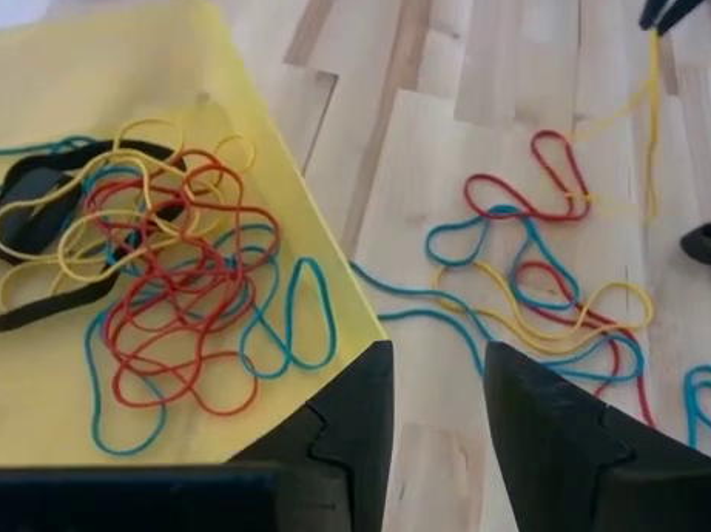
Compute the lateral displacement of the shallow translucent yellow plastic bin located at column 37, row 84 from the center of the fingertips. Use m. That's 0.22 m to the left.
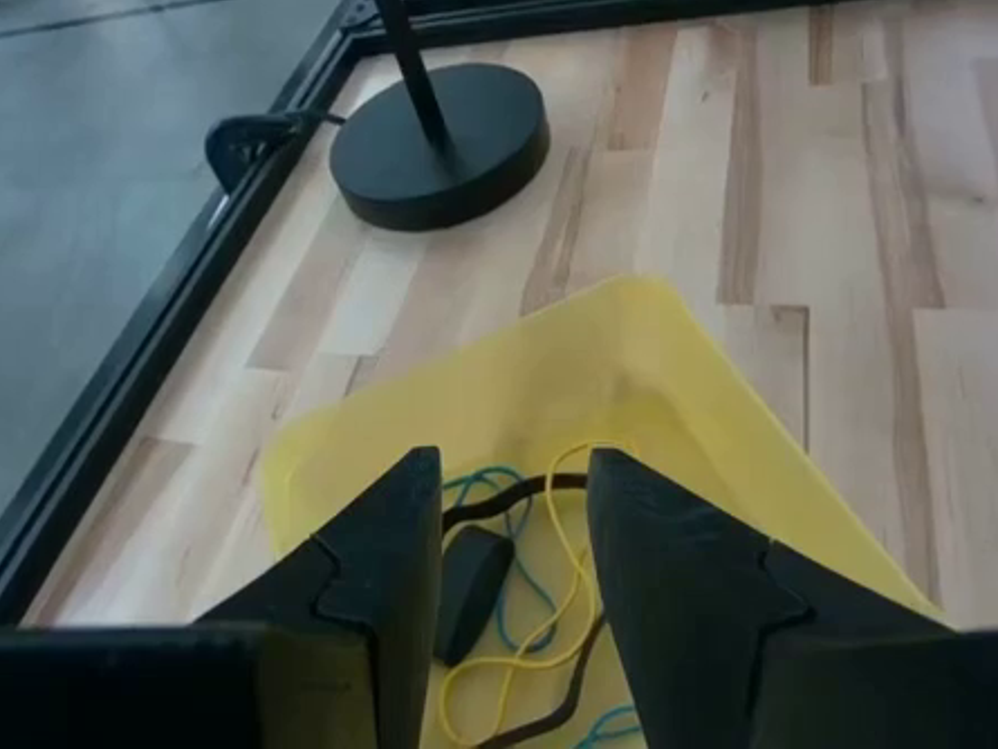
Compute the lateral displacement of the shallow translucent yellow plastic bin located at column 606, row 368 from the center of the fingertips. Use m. That's 0.06 m to the right.
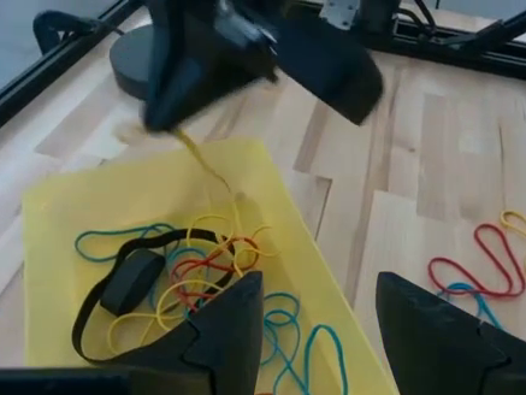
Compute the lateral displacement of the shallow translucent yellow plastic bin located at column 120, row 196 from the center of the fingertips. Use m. That's 0.15 m to the left.
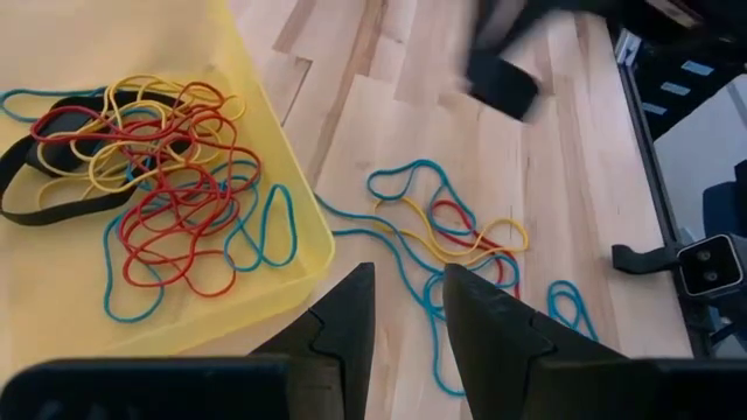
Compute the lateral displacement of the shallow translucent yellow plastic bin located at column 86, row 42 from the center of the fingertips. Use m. That's 0.27 m to the left.
